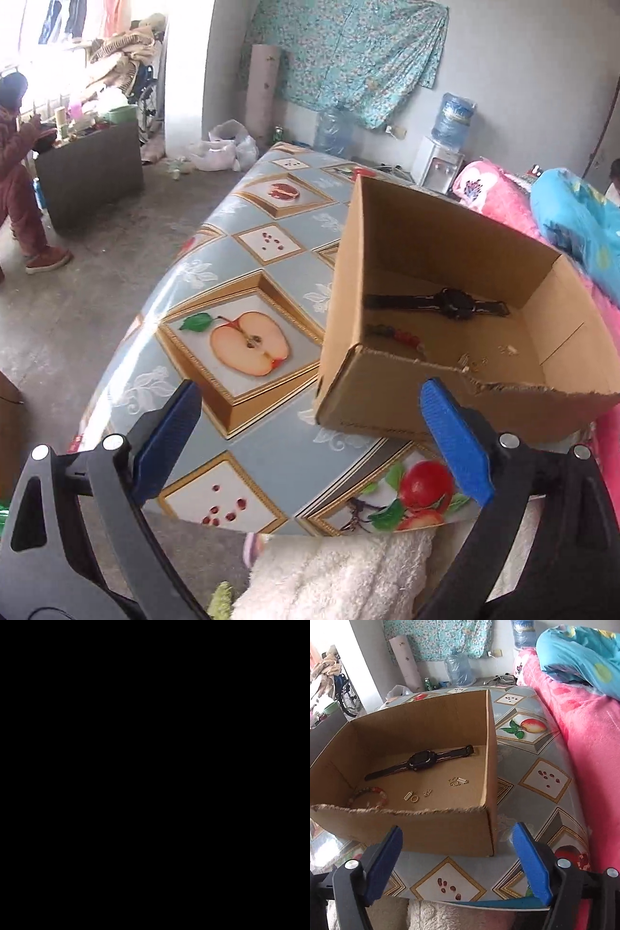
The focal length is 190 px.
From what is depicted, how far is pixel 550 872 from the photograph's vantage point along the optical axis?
6.5 centimetres

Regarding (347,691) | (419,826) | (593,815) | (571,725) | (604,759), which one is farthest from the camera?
(347,691)

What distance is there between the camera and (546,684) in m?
0.474

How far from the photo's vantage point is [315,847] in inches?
10.10

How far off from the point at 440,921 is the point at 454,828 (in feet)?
0.477

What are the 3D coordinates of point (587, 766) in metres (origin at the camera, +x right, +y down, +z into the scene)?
(0.204, -0.016, 0.260)

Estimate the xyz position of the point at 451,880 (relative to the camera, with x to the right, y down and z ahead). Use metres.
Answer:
(-0.016, 0.128, 0.198)

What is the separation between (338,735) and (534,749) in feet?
1.241

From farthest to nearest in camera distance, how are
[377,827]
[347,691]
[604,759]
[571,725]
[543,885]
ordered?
[347,691], [571,725], [604,759], [377,827], [543,885]

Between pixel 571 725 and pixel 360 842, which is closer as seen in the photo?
pixel 360 842

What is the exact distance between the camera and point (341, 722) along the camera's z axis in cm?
134.0

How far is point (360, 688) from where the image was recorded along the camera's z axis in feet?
5.324

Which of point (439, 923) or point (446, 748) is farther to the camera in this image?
point (446, 748)

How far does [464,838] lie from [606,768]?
0.240m

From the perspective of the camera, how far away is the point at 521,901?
161 millimetres

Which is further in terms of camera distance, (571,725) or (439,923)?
(571,725)

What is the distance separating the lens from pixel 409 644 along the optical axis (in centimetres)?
167.7

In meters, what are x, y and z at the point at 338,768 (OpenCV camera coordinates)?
(-0.247, -0.015, 0.302)

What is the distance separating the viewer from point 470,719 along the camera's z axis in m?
0.317

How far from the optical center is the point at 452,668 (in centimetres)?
182.9

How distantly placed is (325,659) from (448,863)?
8.438 feet

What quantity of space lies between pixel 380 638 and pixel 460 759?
2200 mm

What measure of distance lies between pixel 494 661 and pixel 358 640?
152.3 cm
